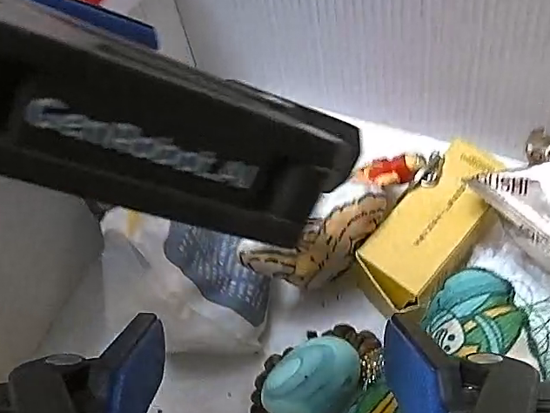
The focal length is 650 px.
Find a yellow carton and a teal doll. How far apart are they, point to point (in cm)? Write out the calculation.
Yellow carton: pixel (425, 224), depth ≈ 24.6 cm
Teal doll: pixel (473, 302), depth ≈ 18.7 cm
Difference in the image plane ≈ 2.0 cm
Depth difference = 24.6 − 18.7 = 5.9 cm
Distance = √(difference in the image plane² + depth difference²) = √(2.0² + 5.9²) = 6.2 cm
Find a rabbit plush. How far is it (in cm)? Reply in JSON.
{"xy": [334, 237], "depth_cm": 23.9}
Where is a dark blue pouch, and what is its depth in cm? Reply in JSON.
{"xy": [221, 276], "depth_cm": 23.7}
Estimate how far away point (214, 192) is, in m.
0.091
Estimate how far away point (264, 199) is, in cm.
9.4
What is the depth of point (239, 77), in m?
0.332
